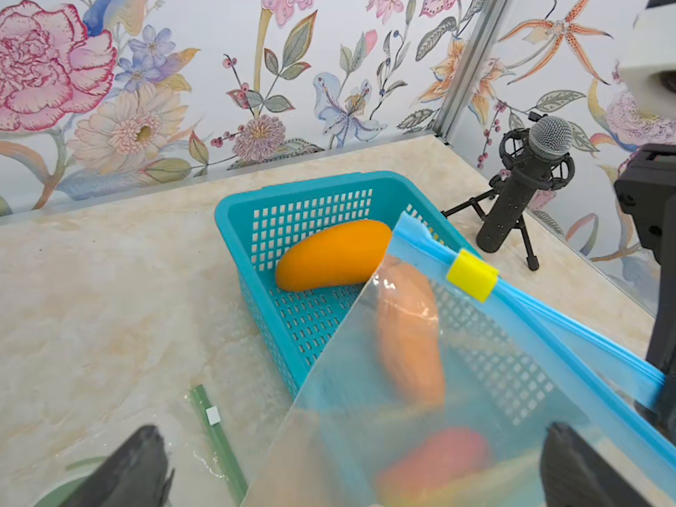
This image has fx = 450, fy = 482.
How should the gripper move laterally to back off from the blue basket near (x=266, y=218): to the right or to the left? Right.
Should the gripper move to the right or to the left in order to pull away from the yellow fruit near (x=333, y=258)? Right.
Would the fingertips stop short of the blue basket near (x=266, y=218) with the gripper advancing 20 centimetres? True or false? True.
